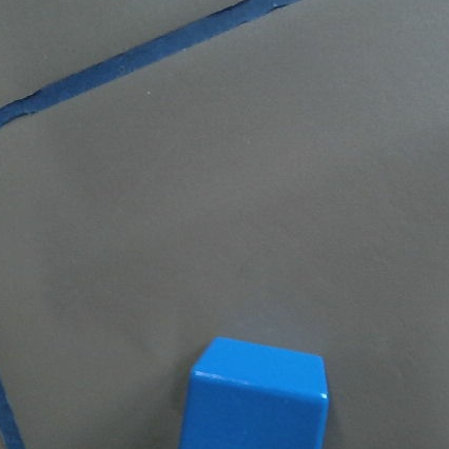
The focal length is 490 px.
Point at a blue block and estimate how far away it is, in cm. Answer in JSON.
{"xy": [257, 402], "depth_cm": 17.5}
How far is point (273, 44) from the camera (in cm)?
22.0
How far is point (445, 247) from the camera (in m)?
0.214
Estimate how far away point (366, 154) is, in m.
0.216
